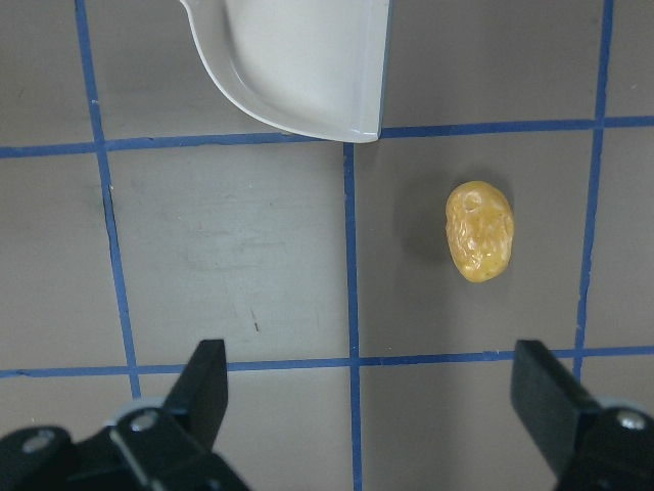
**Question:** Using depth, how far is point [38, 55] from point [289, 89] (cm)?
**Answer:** 23 cm

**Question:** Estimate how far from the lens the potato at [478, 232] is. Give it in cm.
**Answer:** 43 cm

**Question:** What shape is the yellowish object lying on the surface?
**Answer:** It is a rounded, slightly lumpy oval.

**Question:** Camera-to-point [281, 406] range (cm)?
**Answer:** 52 cm

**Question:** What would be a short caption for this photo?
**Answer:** Gripper above a blue-lined grid surface

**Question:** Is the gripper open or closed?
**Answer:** The gripper is open, with its two black fingers spread wide apart.

